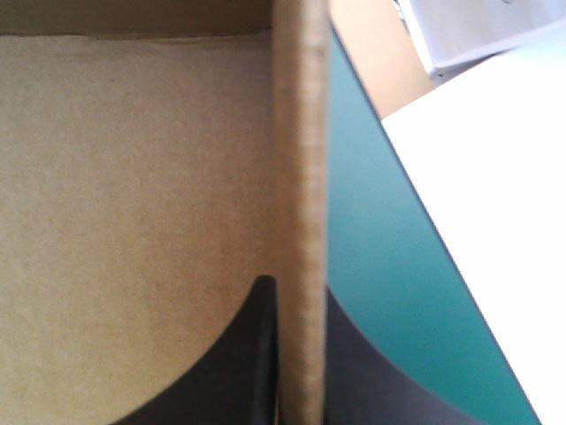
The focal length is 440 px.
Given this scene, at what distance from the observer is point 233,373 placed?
0.242ft

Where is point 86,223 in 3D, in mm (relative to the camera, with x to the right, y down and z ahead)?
(-73, 12, 163)

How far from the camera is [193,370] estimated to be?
7.5cm

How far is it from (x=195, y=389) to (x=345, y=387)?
0.077ft

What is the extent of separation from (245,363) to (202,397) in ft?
0.039

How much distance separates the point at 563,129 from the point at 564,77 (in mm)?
35

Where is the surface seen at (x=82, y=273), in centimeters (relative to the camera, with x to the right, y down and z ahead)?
(-7.5, 3.1, 16.6)

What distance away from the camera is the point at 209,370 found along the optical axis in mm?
75

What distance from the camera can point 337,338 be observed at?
0.086 m

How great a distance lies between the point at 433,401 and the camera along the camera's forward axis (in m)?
0.065

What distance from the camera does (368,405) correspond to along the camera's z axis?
0.063m

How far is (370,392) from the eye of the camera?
0.068m

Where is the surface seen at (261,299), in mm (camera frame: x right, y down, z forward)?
(-5, 25, 102)

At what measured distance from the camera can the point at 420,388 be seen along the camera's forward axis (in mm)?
69

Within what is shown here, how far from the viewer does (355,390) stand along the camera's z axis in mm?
68

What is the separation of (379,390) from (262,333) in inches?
1.08
